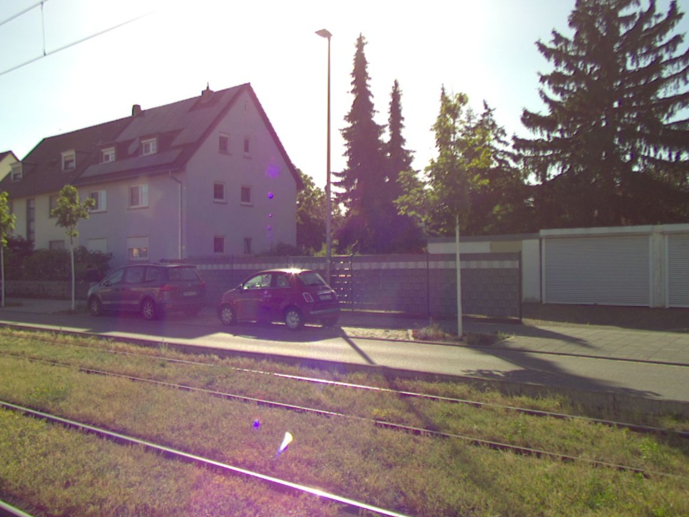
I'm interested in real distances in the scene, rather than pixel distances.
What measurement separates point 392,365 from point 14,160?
52.2 metres

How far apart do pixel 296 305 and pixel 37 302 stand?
19.6 metres

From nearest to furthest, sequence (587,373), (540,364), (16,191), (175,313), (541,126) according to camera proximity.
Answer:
(587,373)
(540,364)
(175,313)
(541,126)
(16,191)

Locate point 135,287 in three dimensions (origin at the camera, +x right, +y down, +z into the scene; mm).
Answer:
(-6446, 876, 18824)

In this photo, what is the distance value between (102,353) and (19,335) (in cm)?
468

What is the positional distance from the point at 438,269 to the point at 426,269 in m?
0.36

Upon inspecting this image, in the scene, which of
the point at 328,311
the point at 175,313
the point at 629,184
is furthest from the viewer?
the point at 629,184

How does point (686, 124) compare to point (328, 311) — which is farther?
point (686, 124)

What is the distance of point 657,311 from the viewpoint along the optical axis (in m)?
18.6

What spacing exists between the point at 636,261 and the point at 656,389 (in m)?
11.6

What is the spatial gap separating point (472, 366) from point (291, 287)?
250 inches

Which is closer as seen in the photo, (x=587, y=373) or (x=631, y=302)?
(x=587, y=373)

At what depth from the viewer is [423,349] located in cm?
1287

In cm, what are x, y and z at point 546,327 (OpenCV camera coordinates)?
(491, 167, 1652)

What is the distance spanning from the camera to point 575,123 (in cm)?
3793

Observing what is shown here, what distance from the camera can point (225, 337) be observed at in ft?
49.0

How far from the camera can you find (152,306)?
18291 mm

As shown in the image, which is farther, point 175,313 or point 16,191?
point 16,191

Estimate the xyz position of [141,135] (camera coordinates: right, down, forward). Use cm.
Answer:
(-1268, -746, 3814)

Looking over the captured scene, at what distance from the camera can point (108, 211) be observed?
35.8 meters

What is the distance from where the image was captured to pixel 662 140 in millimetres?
34555

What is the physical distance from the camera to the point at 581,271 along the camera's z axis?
20158mm

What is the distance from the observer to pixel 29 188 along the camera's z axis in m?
41.5
